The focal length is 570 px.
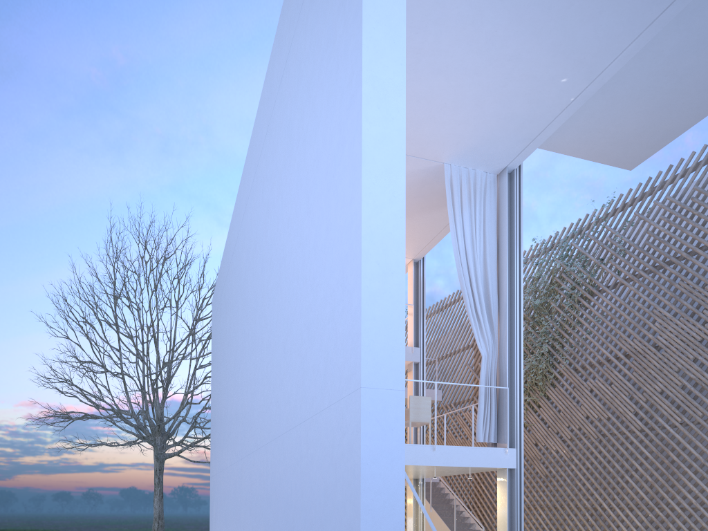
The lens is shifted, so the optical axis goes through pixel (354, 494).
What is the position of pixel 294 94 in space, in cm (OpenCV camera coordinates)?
(-36, -246, 351)

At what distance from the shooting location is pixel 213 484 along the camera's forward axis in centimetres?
887

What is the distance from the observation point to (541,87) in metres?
3.83

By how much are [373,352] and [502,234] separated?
3.17 meters

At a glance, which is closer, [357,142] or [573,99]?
[357,142]

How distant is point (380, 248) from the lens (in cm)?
230

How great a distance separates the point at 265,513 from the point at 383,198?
2.57 meters

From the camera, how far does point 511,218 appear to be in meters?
4.78

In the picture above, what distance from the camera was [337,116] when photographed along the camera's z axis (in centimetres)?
263

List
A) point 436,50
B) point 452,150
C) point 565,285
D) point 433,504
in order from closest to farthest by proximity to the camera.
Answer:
point 436,50 → point 452,150 → point 565,285 → point 433,504

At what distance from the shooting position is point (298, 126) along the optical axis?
340cm

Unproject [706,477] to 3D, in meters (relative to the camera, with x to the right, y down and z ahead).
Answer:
(3.08, -0.15, 4.98)

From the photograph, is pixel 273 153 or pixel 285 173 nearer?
pixel 285 173

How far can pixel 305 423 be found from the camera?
3.15 metres

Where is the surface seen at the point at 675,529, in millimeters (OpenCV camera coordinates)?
(2964, 323, 5238)

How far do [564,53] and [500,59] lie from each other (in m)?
0.39

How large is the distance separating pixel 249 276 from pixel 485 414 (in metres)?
2.52

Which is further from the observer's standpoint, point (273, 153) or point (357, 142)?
point (273, 153)

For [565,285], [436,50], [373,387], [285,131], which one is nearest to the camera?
[373,387]

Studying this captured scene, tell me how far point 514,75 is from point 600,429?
3.51m

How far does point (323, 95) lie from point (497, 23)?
133 cm

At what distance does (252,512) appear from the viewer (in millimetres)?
4996

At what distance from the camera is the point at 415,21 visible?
3.31m
